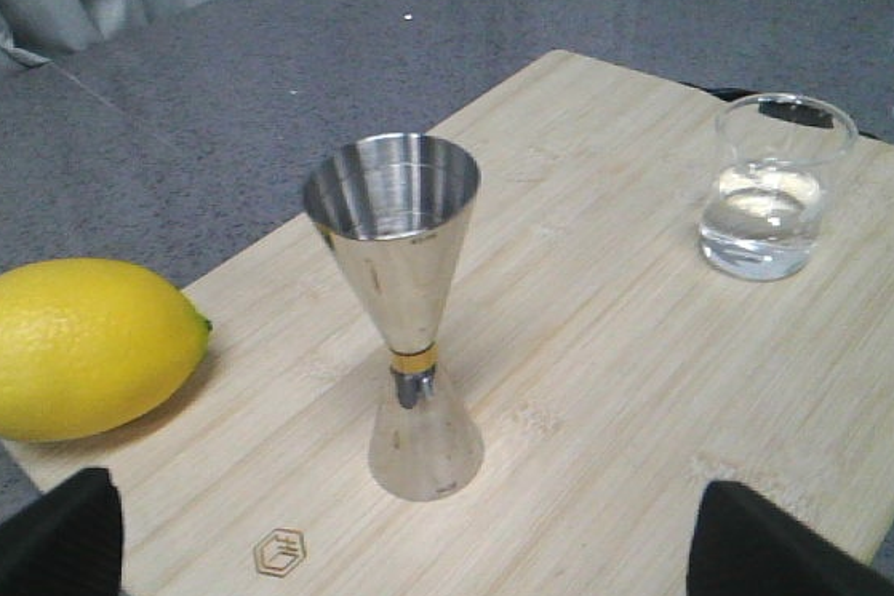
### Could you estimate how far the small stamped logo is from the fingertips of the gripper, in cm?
15.4

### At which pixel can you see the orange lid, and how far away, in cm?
Orange lid not visible.

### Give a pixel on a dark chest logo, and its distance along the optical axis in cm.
Dark chest logo not found.

